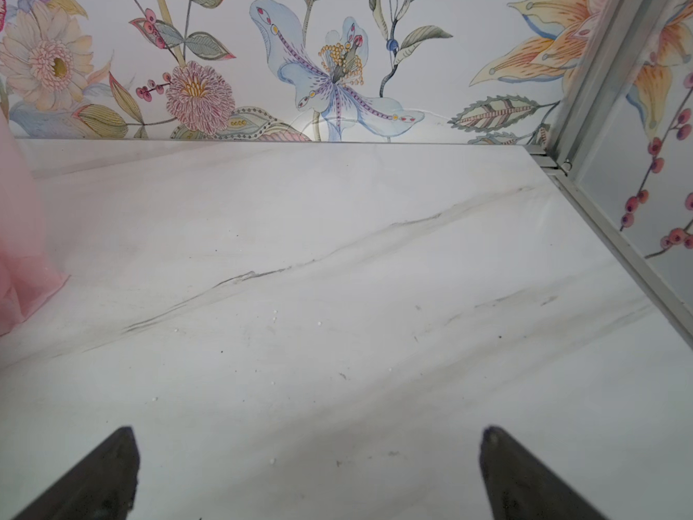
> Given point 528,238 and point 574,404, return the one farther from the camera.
point 528,238
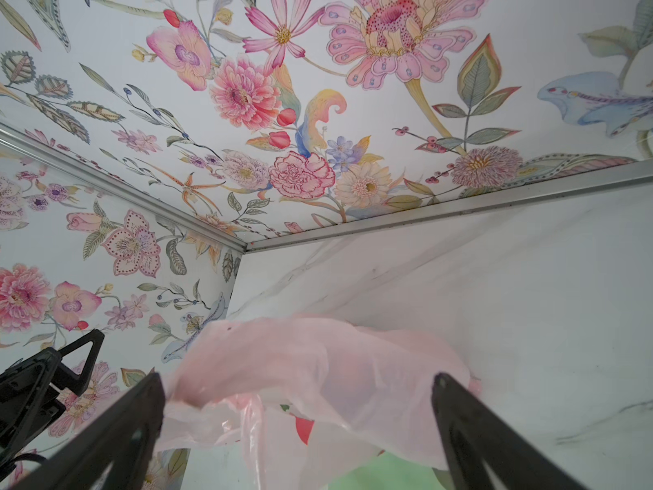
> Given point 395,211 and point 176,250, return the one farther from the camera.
point 176,250
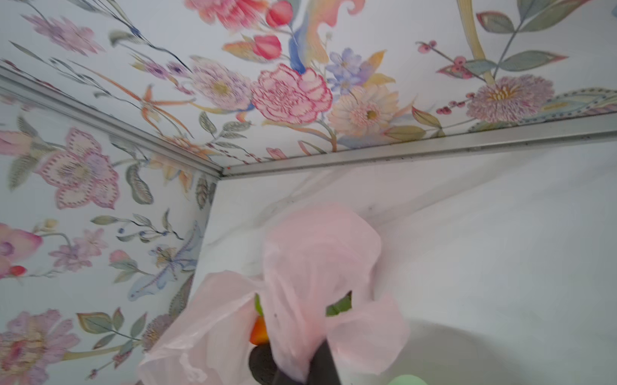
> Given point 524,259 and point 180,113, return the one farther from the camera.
point 180,113
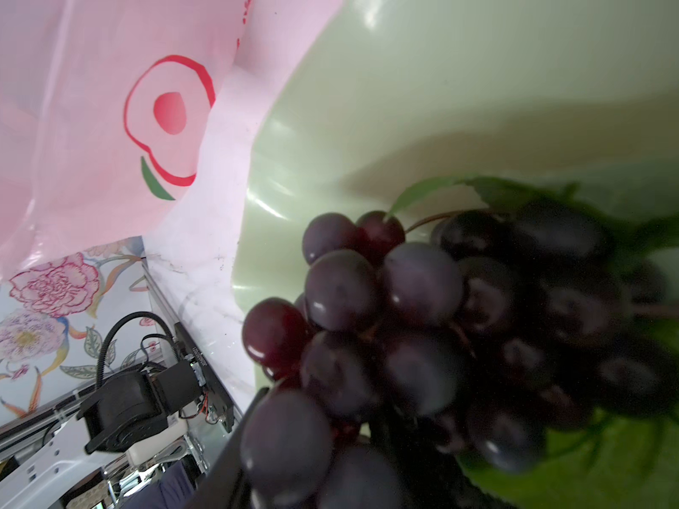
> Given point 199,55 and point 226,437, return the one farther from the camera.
point 226,437
